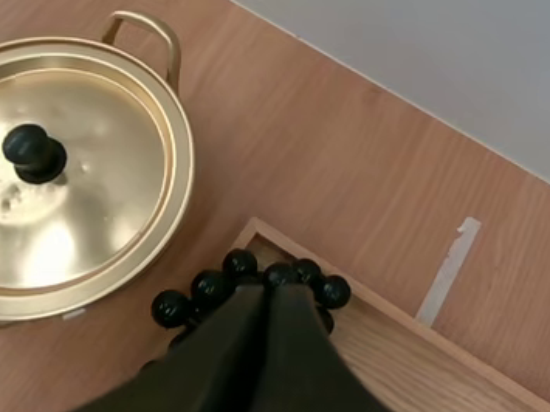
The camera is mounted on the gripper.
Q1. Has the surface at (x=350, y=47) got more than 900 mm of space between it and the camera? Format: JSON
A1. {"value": false}

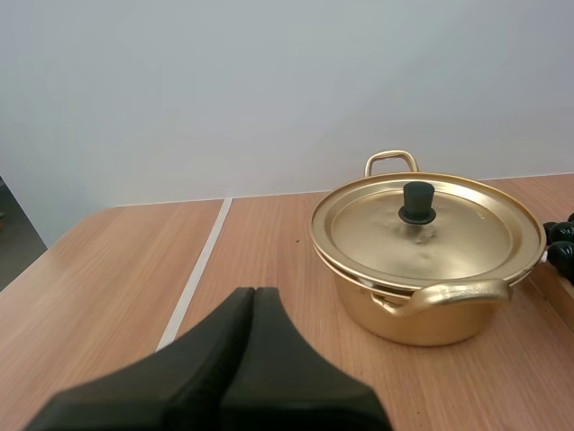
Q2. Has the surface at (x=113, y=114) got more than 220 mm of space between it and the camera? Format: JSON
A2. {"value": true}

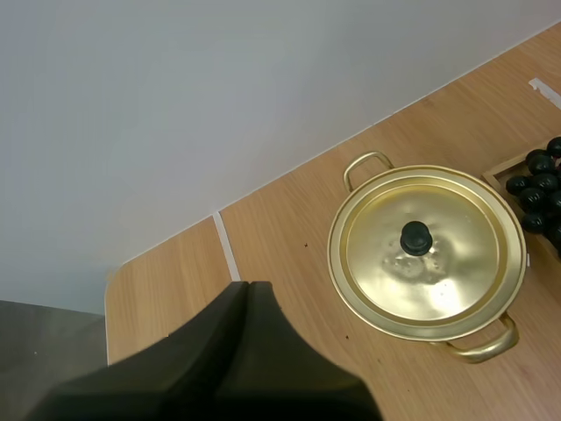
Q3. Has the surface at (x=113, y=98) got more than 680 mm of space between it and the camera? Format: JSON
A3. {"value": false}

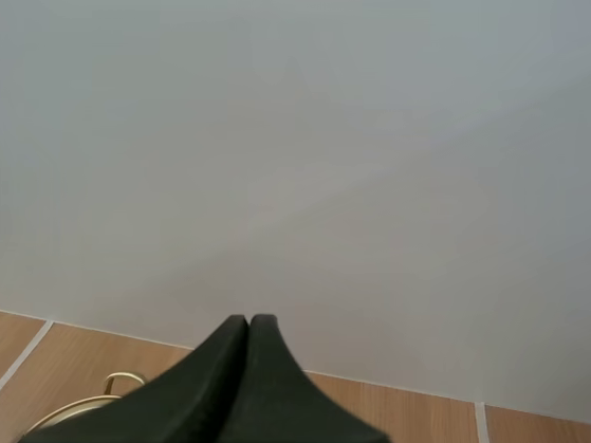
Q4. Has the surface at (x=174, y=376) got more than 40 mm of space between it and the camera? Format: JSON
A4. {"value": true}

